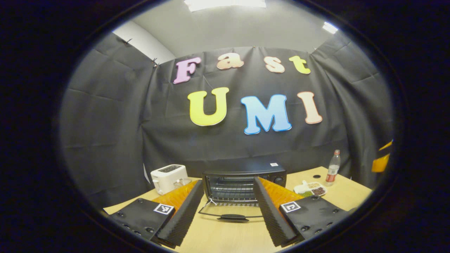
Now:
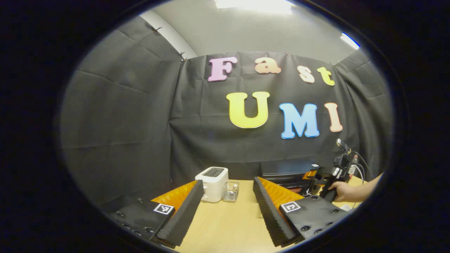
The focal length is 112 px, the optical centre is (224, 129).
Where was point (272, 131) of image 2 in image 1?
[235, 127]
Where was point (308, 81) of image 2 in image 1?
[276, 71]
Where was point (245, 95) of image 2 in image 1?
[205, 92]
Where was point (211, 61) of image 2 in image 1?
[177, 64]
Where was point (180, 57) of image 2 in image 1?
[153, 63]
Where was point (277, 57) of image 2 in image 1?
[243, 51]
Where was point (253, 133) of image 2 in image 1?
[214, 130]
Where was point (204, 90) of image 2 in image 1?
[170, 92]
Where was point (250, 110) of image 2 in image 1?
[209, 107]
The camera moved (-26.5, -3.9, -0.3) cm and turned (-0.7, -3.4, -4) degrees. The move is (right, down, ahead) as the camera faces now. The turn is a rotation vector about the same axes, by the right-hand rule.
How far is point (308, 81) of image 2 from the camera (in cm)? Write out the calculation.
Same point in image 1: (276, 71)
Lens distortion: too large to triangulate
Depth by eye ≈ 81.1 cm
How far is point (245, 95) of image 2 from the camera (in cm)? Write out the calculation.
Same point in image 1: (205, 92)
Lens distortion: too large to triangulate
Depth by eye ≈ 91.1 cm
